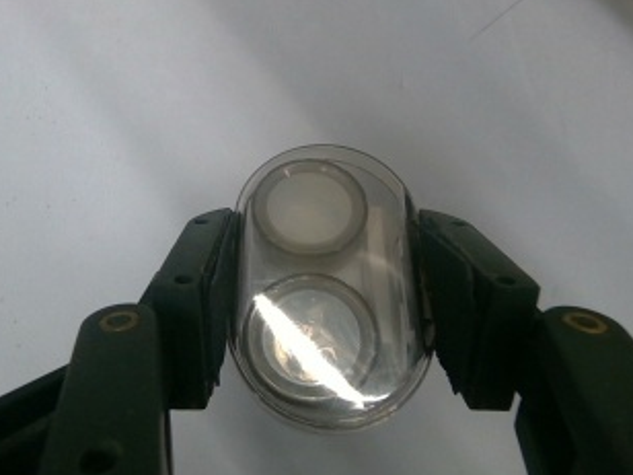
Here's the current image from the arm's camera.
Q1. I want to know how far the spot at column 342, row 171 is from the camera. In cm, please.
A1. 8.9

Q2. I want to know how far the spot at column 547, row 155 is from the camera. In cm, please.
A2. 14.4

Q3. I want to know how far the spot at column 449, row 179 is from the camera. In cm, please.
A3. 14.1

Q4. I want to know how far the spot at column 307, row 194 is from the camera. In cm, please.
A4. 8.7

